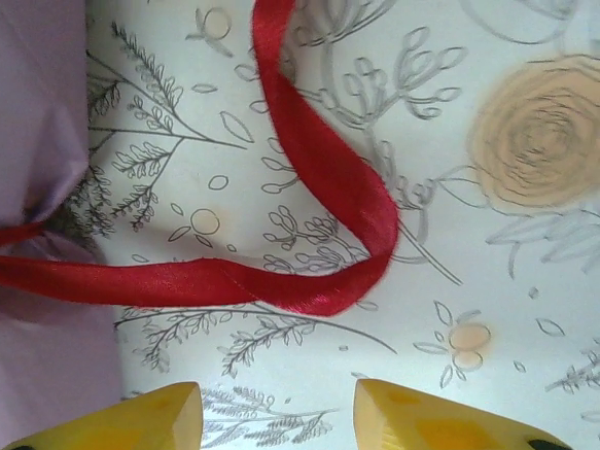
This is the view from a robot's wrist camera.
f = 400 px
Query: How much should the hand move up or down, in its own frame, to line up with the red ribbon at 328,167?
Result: up by 4.4 centimetres
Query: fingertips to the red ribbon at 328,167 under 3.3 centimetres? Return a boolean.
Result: false
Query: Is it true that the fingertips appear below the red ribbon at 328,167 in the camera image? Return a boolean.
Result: true
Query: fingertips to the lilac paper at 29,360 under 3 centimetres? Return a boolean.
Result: false
